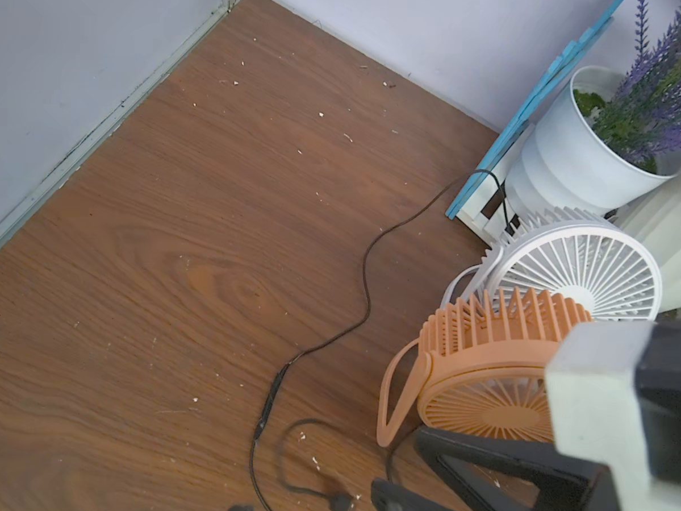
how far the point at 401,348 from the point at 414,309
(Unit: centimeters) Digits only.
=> 5.1
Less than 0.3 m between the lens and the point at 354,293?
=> No.
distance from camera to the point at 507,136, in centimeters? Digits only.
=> 41.4
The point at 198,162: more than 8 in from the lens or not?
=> Yes.
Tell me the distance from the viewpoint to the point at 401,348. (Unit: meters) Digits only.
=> 0.369
